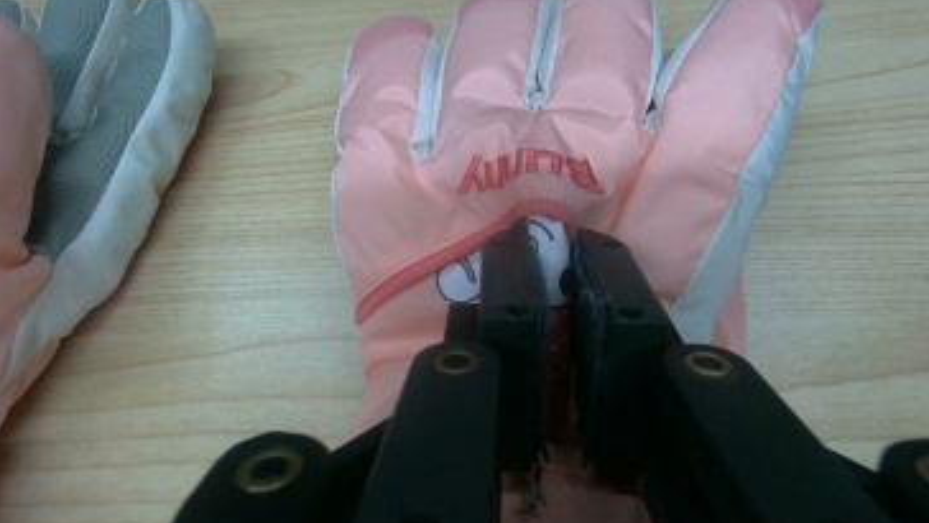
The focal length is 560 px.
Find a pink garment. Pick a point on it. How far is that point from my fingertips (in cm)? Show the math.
Where the fingertips would meet: pixel (538, 284), depth ≈ 11.2 cm
Pink garment: pixel (534, 118), depth ≈ 10.8 cm
Ahead = object depth - fingertip depth = 10.8 - 11.2 = -0.4 cm
Right of the fingertips ≈ -0.1 cm
Down from the fingertips ≈ -3.2 cm
Total distance = sqrt(ahead^2 + right^2 + down^2) = sqrt((-0.4)^2 + (-0.1)^2 + (-3.2)^2) = 3.2 cm
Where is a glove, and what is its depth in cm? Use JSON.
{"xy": [82, 93], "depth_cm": 15.7}
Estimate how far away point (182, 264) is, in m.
0.159
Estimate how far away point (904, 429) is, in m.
0.125
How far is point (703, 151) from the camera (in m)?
0.102
